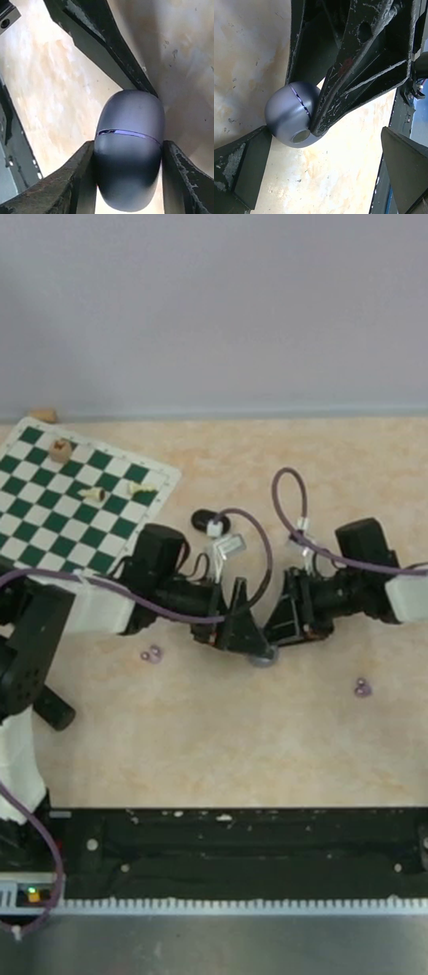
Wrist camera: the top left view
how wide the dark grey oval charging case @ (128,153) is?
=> 2.6 cm.
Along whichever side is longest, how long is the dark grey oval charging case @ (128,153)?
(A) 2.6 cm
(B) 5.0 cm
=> (B)
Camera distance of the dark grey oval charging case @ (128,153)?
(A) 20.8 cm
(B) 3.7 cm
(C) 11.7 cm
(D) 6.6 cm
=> (C)
